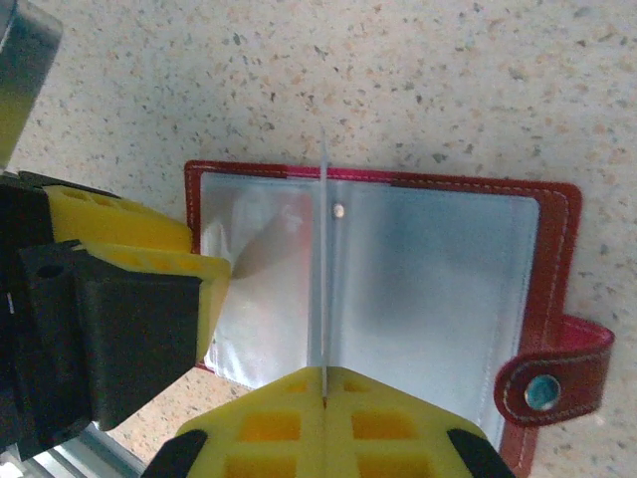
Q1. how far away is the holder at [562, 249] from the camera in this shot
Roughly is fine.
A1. 12 centimeters

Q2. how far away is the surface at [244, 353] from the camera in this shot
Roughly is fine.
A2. 18 centimeters

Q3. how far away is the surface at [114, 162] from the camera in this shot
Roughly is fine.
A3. 21 centimeters

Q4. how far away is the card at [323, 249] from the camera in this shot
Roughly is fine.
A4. 15 centimeters

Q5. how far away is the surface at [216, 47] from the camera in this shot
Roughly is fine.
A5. 17 centimeters

